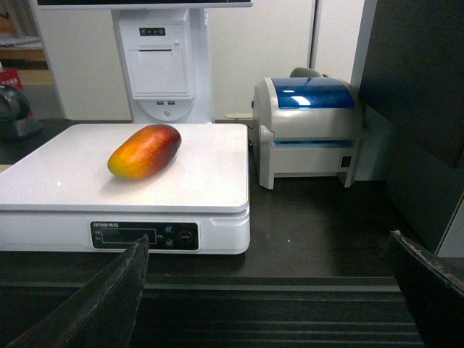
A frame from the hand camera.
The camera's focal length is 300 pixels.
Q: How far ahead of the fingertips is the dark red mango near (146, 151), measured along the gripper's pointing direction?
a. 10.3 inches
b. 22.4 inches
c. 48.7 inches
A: a
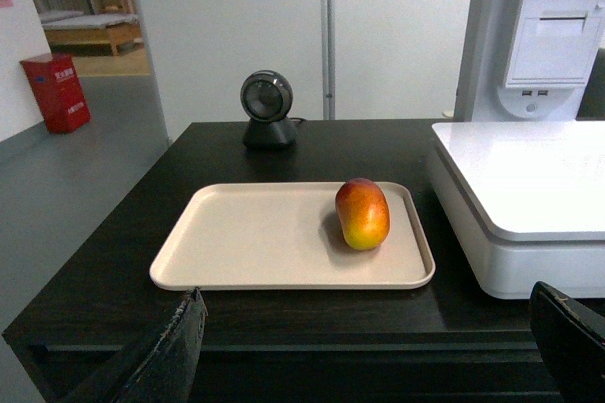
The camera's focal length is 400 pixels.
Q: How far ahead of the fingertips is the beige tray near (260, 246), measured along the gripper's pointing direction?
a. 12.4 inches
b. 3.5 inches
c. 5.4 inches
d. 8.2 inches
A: a
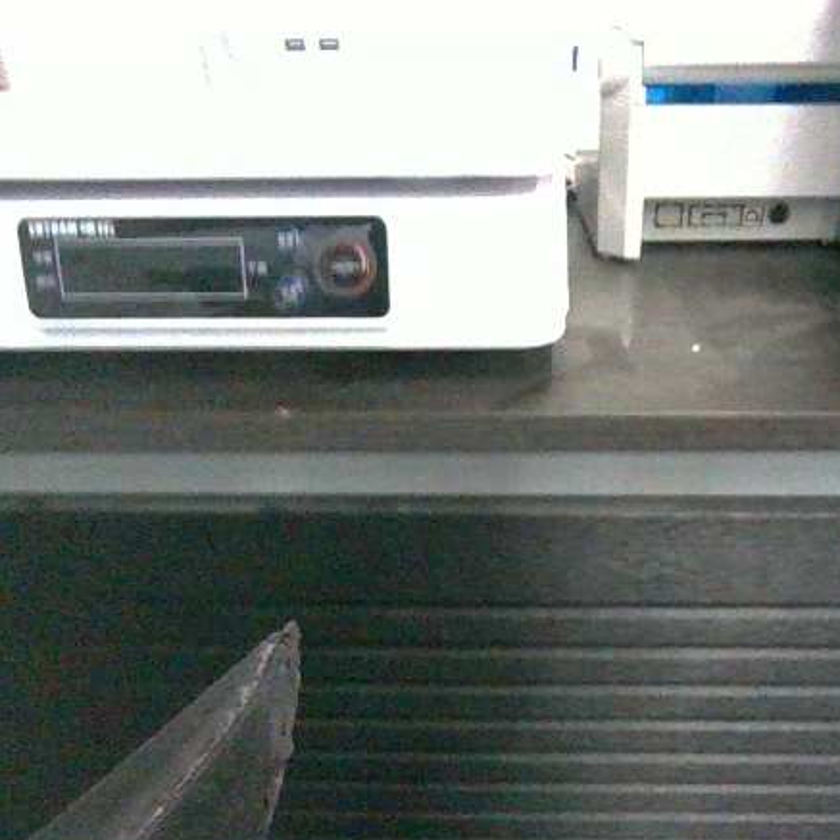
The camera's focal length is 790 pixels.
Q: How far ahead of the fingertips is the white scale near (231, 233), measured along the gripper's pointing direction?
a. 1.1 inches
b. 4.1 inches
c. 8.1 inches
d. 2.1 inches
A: c
